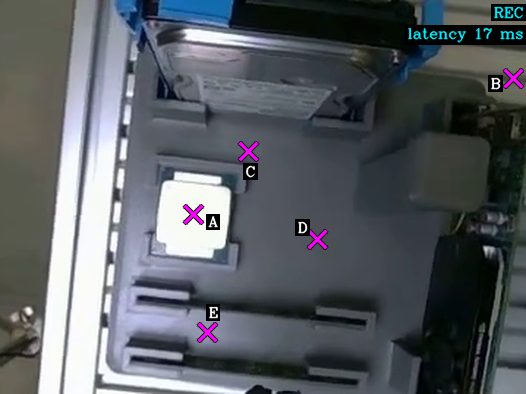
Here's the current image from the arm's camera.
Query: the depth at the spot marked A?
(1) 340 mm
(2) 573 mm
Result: 1
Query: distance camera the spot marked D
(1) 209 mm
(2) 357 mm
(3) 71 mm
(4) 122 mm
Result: 2
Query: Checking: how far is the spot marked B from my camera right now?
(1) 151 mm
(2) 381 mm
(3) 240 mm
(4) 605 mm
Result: 2
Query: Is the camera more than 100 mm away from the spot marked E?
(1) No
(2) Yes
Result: 2
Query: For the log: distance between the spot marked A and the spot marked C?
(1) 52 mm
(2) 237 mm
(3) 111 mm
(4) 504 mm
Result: 1
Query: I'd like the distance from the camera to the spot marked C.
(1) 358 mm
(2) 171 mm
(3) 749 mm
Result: 1
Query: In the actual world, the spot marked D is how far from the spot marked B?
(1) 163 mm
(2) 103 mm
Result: 1
